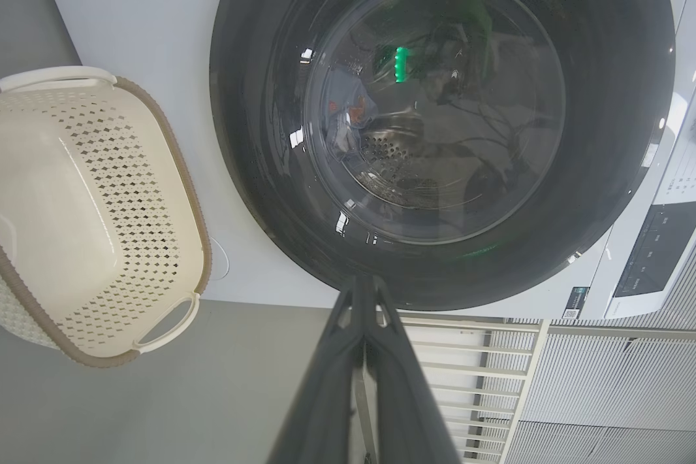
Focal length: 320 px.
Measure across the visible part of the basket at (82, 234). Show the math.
Actual size: about 28.0 cm
Opposite edges: (82, 66), (82, 363)
Size in the image = 363 - 66 = 297 px
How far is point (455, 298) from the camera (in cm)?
41.1
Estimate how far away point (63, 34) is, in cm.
37.4
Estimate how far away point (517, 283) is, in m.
0.388
